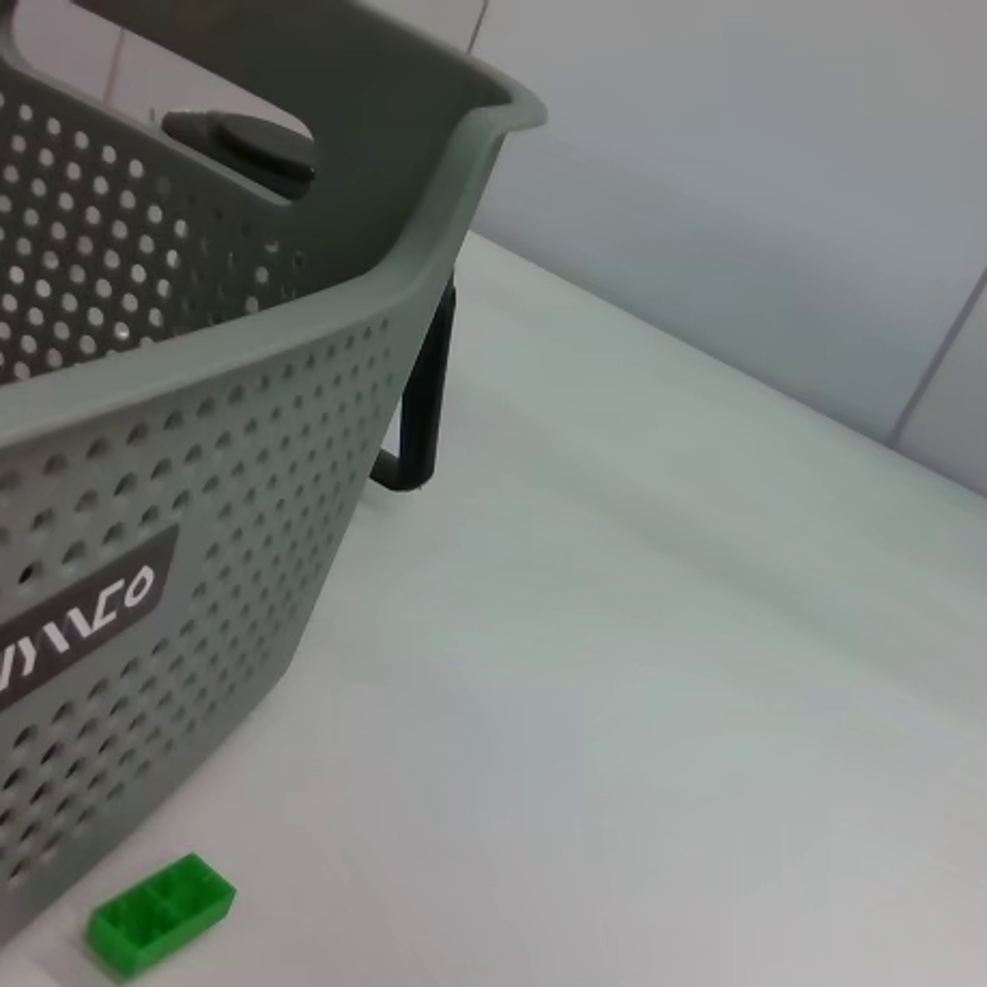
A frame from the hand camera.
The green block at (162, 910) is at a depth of 30.9 cm.
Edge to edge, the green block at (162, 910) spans 1.8 cm.
